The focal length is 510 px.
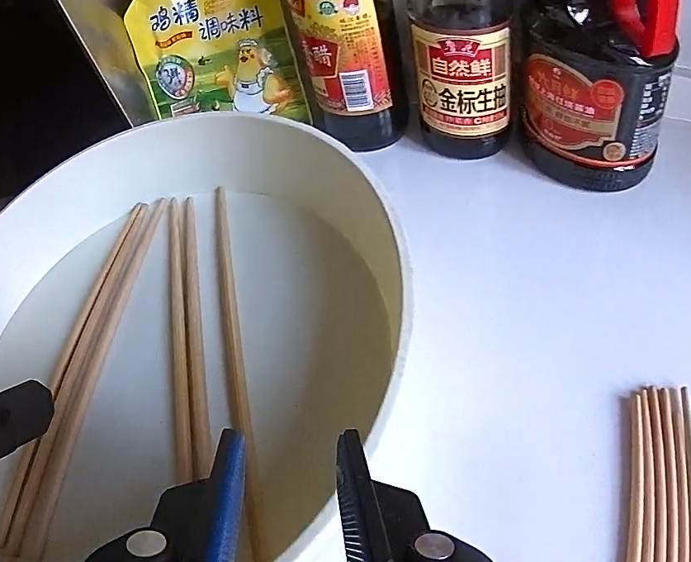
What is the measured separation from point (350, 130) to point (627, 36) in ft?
0.644

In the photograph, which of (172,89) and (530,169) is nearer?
(530,169)

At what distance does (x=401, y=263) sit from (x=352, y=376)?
0.067m

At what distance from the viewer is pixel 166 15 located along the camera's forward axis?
331 millimetres

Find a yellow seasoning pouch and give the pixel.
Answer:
(211,25)

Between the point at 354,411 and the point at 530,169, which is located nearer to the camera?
the point at 354,411

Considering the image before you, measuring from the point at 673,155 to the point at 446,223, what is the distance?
0.642ft

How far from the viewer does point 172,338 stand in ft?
0.850

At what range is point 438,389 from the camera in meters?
0.245

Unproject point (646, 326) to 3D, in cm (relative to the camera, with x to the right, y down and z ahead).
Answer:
(16.7, 2.0, 24.5)

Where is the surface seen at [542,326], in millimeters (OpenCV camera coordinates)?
(105, 22, 256)

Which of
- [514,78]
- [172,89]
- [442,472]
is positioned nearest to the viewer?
[442,472]

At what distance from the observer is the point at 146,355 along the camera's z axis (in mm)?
258

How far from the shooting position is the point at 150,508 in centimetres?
20.5

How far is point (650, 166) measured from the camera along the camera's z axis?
0.980ft

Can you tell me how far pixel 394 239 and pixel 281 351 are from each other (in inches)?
3.29

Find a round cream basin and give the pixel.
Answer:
(388, 264)

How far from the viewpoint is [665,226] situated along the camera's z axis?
11.06 inches

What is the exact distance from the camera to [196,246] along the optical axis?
0.297 m
